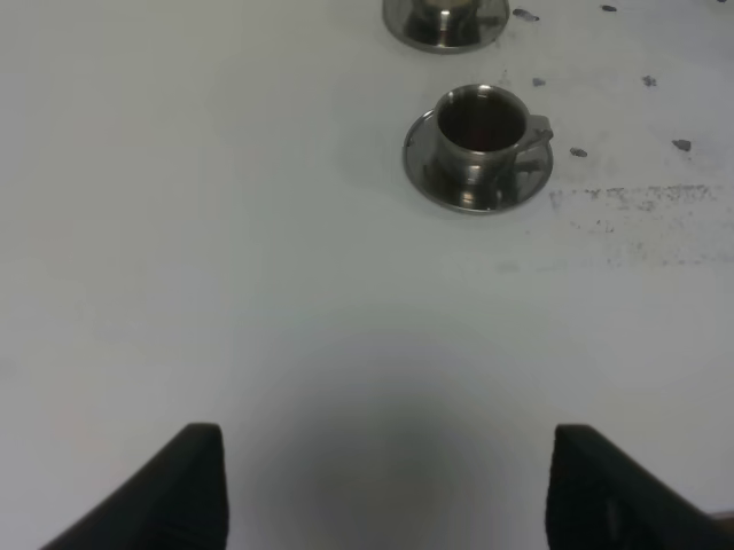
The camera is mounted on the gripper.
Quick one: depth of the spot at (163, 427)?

About 14.2 inches

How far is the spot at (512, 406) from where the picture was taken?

About 14.5 inches

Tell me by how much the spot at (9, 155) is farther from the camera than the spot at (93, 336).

About 2.7 inches

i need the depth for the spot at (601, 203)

About 17.3 inches

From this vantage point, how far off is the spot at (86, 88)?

About 19.3 inches

